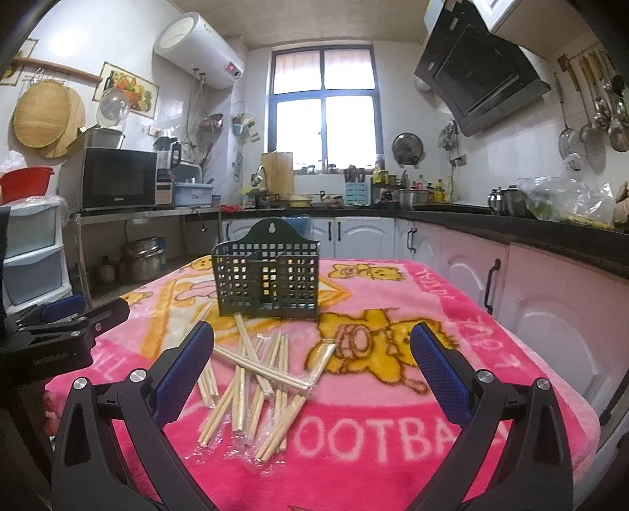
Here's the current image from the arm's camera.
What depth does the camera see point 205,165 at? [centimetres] 188.2 cm.
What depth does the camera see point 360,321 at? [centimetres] 37.2 cm.
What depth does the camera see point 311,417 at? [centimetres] 18.0 cm.
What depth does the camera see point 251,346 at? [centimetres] 28.2 cm.
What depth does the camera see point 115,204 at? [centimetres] 74.2 cm.
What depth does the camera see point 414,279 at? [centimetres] 58.4 cm.
